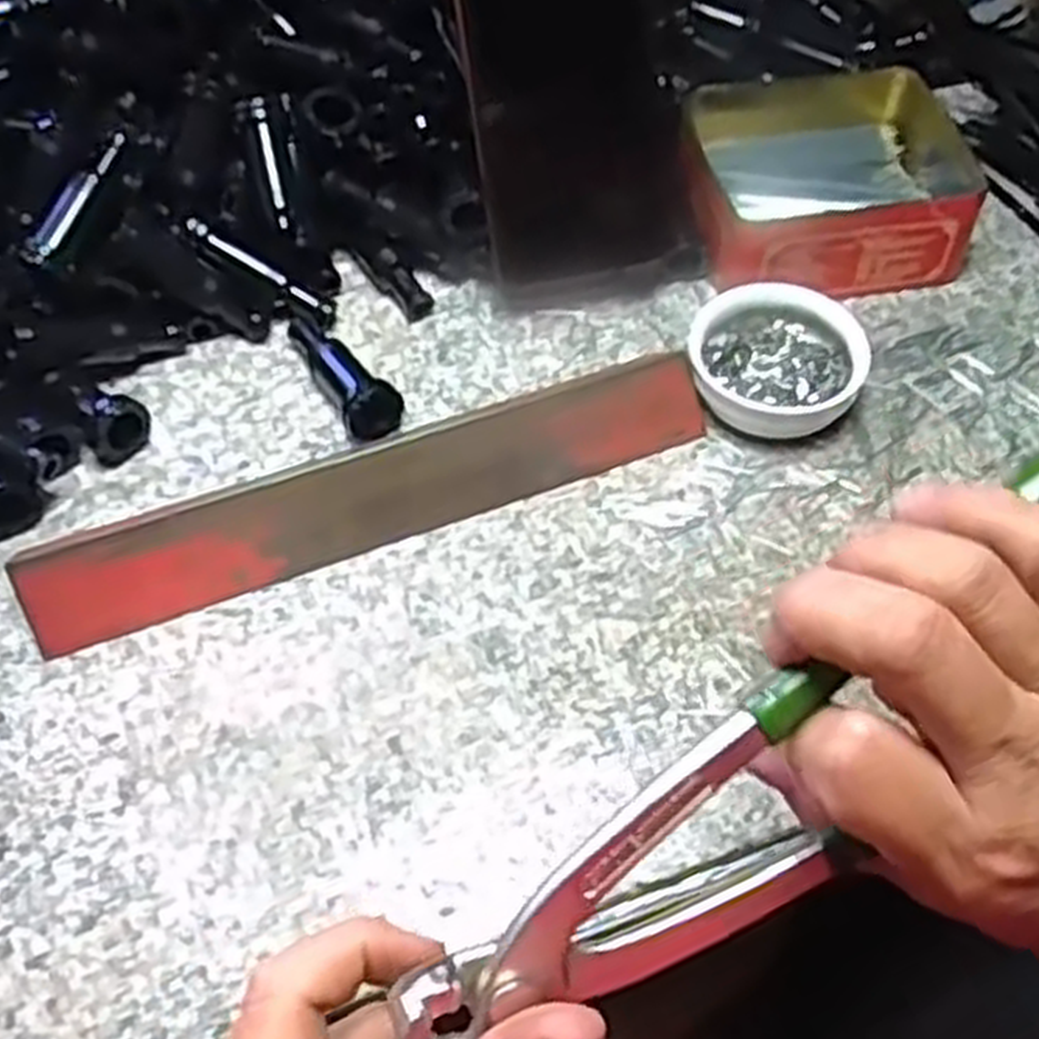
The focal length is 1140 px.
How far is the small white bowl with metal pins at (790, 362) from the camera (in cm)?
47.3
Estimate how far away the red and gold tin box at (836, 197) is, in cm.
52.4
